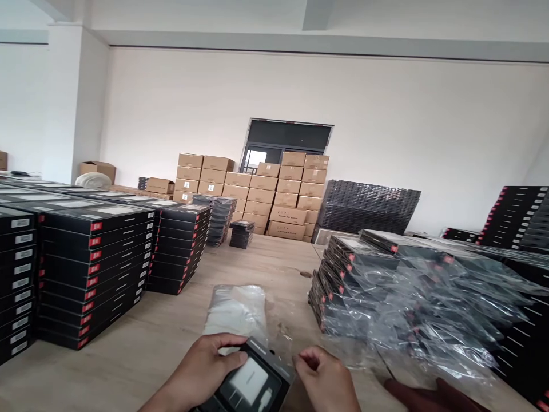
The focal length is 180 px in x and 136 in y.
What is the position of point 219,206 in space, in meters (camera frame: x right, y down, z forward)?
(-0.266, 0.002, 0.849)

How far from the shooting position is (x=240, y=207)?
243.6 cm

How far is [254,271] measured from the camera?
766 millimetres

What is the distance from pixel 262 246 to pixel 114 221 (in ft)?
2.780

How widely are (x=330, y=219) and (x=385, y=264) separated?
2123 millimetres

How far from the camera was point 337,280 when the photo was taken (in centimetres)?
46.8

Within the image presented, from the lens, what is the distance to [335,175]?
2565mm

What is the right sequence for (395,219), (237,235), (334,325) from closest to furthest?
1. (334,325)
2. (237,235)
3. (395,219)

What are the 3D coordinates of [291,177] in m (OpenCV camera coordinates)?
(0.203, -0.468, 2.289)

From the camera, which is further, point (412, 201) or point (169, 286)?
point (412, 201)

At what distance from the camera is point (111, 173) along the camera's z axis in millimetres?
2798

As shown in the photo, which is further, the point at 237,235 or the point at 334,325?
the point at 237,235

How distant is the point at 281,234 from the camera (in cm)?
218.1

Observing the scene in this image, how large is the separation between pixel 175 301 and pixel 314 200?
2.122m

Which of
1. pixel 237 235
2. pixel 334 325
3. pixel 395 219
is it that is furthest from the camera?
pixel 395 219

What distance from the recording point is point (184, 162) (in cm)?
249.5

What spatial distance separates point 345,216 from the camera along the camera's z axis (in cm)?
247.4

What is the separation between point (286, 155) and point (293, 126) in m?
0.776

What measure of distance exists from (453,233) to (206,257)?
138.2 cm

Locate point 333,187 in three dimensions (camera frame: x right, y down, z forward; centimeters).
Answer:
(77.2, -33.6, 257.5)

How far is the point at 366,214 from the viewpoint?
2.538m

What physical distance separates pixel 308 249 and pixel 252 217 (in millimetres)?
1476
